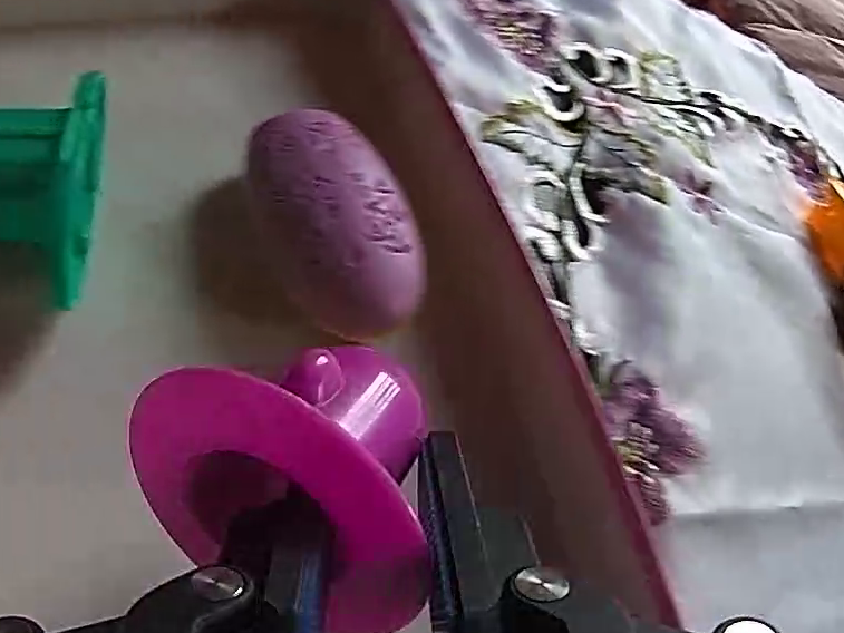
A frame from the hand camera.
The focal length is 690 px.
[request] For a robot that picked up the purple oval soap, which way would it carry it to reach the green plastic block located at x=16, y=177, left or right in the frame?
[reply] left
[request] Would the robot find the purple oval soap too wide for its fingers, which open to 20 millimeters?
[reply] yes
